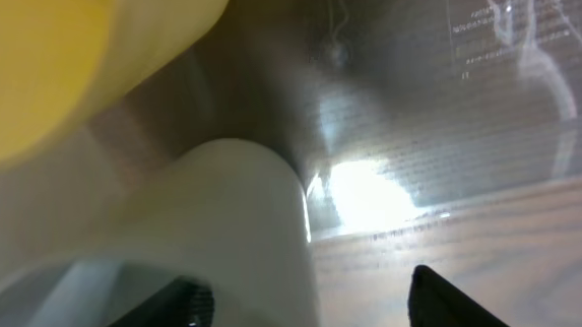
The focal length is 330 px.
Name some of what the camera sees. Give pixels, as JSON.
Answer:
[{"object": "white cup", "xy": [233, 226]}]

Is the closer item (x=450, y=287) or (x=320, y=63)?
(x=450, y=287)

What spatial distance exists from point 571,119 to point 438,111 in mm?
50

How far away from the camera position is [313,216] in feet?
0.497

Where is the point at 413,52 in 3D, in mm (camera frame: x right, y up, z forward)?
(44, 40, 116)

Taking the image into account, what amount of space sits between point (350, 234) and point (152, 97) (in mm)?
104

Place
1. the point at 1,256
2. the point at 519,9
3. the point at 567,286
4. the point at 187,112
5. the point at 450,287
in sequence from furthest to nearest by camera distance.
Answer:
the point at 1,256 → the point at 567,286 → the point at 187,112 → the point at 519,9 → the point at 450,287

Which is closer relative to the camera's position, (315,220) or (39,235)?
(315,220)

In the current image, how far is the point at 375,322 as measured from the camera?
180 millimetres

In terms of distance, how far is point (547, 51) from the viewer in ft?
0.361

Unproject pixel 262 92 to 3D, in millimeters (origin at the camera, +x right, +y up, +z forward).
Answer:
(-11, 27, 128)

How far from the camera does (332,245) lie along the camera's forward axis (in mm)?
158

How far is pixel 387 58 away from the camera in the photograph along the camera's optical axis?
0.386ft

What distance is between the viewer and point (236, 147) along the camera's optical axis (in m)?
0.137

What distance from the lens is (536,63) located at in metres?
0.112

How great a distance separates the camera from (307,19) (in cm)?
11.5

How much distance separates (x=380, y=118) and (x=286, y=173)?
0.045 meters

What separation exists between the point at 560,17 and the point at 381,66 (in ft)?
0.196
